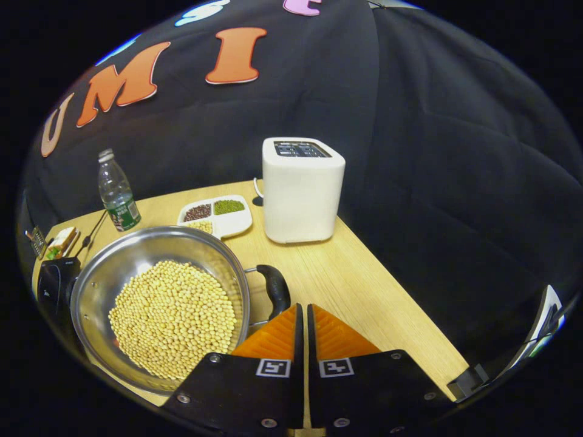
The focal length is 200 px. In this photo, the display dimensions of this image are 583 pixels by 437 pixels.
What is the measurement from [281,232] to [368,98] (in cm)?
73.5

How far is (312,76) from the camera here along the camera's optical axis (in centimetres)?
51.8

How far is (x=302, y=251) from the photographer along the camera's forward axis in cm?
33.6

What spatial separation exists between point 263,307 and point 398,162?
2.238 feet

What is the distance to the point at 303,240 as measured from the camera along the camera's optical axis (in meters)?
0.343

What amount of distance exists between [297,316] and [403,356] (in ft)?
0.268

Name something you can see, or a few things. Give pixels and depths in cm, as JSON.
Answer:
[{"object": "soybean-filled steel pot", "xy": [155, 303], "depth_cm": 20.2}]

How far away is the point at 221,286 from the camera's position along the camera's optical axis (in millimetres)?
241

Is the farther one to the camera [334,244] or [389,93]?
[389,93]

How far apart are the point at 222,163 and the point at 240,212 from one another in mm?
310

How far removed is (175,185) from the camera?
1.949 ft

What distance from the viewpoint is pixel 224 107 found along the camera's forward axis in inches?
19.90

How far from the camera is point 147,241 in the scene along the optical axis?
0.818 feet

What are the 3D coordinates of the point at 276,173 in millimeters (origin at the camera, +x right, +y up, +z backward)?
(-22, 72, -271)

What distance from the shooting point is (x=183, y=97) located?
0.422 m

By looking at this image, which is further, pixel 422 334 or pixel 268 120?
pixel 268 120

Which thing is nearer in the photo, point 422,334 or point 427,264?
point 422,334

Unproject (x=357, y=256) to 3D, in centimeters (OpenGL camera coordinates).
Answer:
(11.6, -7.6, -32.2)
